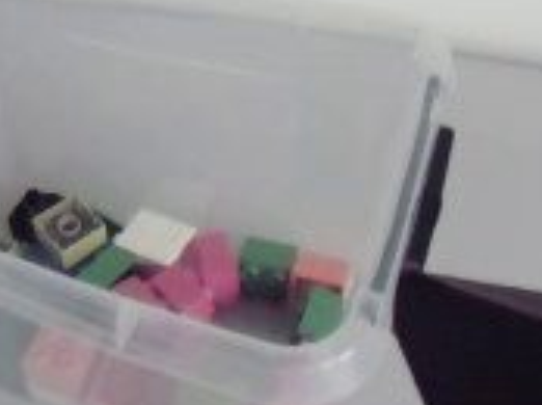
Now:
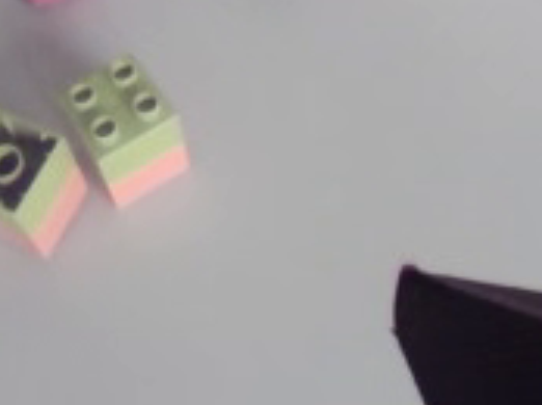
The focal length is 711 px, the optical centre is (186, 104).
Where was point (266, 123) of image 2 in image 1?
out of view
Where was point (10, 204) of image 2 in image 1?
out of view
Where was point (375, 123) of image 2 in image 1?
out of view
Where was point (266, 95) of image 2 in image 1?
out of view
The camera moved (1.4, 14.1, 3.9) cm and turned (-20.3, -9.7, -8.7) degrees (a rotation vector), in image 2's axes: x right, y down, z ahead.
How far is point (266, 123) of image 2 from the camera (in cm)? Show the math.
In image 1: out of view, so can't triangulate
Estimated depth: about 27.3 cm
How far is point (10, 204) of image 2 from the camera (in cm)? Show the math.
In image 1: out of view, so can't triangulate
Estimated depth: about 22.0 cm
